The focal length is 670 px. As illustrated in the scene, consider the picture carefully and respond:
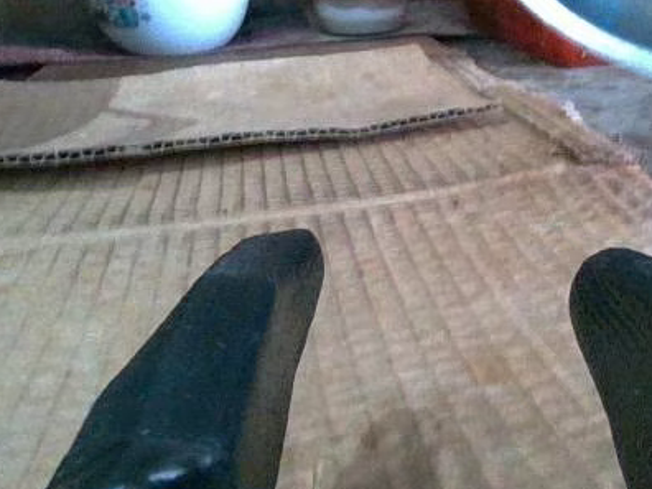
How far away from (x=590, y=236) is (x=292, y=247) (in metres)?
0.119

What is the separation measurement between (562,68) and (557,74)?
1.7 cm

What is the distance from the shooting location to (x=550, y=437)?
0.393ft

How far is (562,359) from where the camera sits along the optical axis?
0.139 metres

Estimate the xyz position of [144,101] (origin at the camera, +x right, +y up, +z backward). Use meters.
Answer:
(-0.088, 0.071, -0.337)

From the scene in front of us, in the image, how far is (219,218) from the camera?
0.220 m

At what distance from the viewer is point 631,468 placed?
0.086m

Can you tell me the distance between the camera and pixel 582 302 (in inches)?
4.07

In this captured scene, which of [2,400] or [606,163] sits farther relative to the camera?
[606,163]

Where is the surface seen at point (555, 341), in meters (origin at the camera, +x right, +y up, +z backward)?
(0.051, -0.021, -0.145)

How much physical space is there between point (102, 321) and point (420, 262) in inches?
3.21

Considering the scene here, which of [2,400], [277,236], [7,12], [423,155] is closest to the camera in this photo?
[277,236]

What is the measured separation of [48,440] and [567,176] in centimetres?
17.1

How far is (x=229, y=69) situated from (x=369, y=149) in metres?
0.133

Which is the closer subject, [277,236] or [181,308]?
[181,308]

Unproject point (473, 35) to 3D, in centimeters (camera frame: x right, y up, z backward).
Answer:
(10.8, 15.4, -47.6)

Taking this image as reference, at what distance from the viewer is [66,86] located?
1.154 feet

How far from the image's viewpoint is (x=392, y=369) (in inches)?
5.65

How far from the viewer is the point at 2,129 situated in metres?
0.309

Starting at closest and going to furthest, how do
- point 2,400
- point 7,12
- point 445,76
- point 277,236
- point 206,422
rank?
point 206,422 → point 277,236 → point 2,400 → point 445,76 → point 7,12

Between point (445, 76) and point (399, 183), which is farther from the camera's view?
point (445, 76)

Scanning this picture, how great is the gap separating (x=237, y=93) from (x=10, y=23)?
0.964 ft

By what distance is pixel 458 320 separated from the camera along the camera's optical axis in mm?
157
